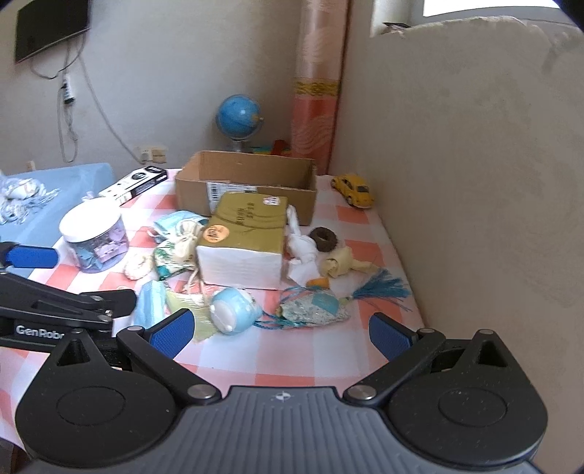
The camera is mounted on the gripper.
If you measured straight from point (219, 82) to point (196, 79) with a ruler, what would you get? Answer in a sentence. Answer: That's roughly 12.2 cm.
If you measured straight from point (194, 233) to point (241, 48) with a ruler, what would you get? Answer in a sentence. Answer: That's roughly 115.6 cm.
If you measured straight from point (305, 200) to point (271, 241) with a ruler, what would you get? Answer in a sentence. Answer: That's roughly 13.0 cm.
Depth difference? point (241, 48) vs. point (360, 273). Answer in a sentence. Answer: Point (241, 48) sits 66.4 cm further back.
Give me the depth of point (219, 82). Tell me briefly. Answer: Somewhere near 112.0 cm.
